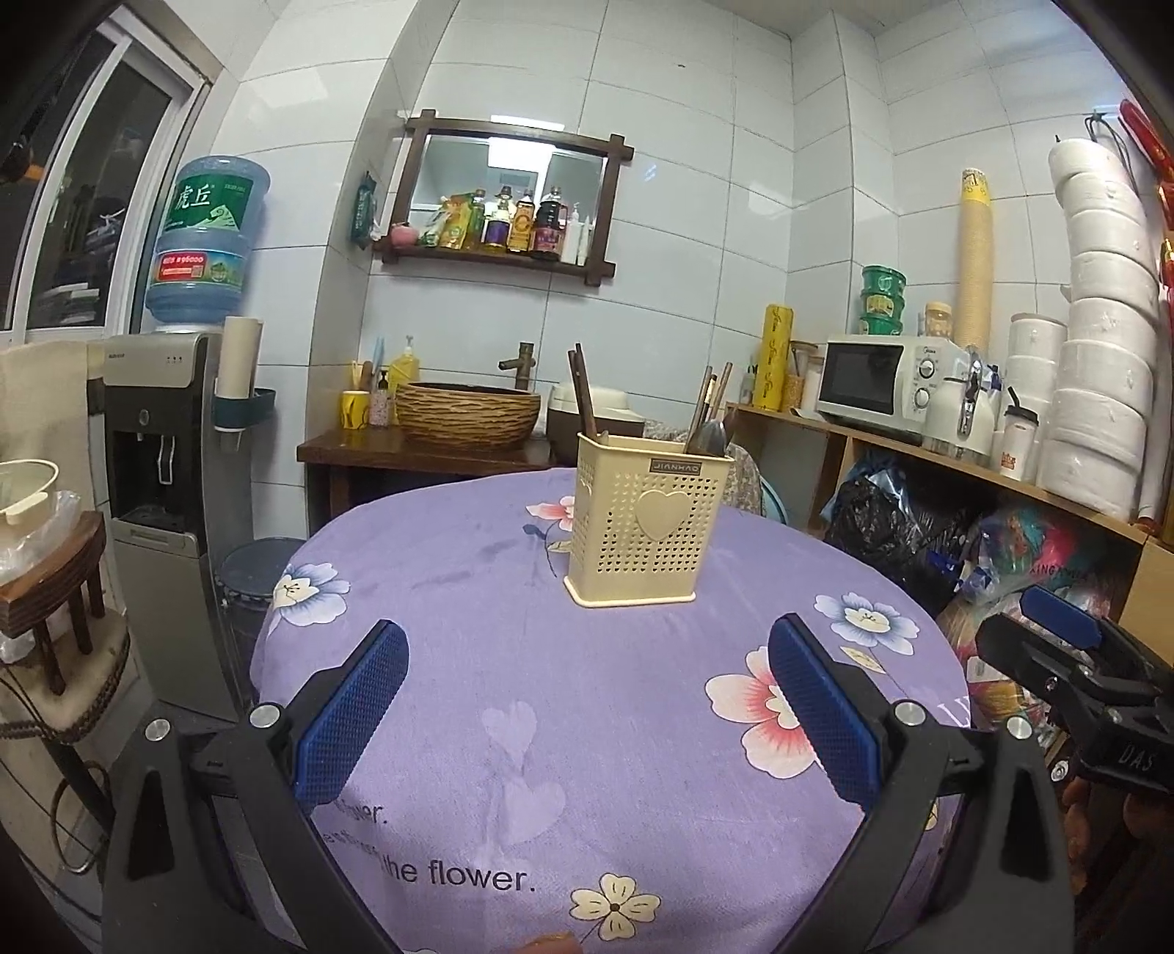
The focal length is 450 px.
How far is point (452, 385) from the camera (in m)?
1.279
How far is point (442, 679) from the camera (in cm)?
28.4
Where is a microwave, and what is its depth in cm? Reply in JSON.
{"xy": [882, 382], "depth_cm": 96.5}
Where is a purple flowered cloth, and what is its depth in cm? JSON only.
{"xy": [613, 776], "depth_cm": 22.5}
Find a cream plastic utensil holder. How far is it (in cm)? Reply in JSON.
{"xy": [646, 498], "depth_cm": 40.1}
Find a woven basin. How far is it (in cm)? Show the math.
Location: (454, 415)
Opposite edges: (464, 447), (469, 386)
Size in pixels = √((469 − 464)² + (447 − 386)²) = 61 px
Real size ≈ 14.4 cm
Distance from the camera = focal length × real size / size in pixels = 450 × 14.4 / 61 = 106.2 cm
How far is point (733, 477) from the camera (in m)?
1.131
